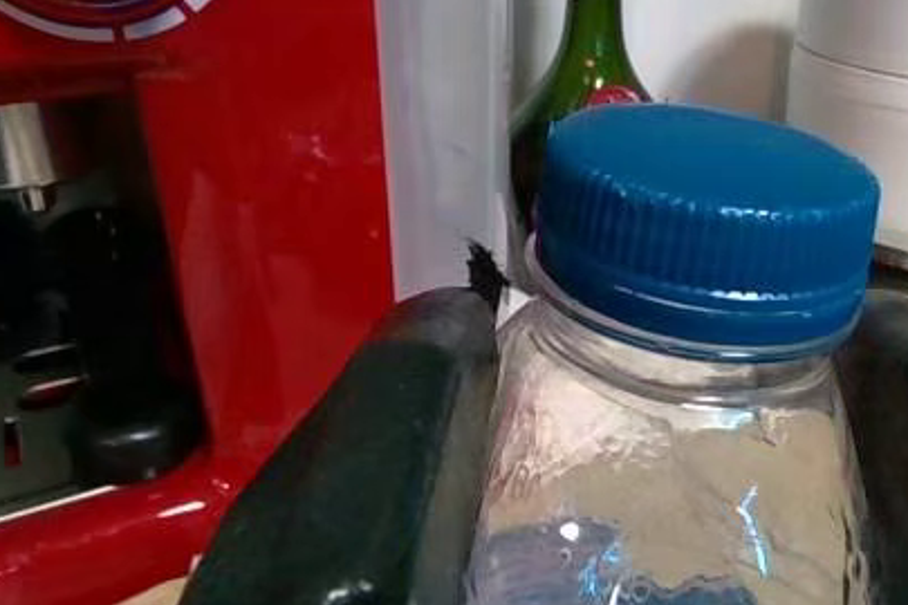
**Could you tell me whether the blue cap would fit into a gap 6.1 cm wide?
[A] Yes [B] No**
A

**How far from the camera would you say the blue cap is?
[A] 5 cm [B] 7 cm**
B

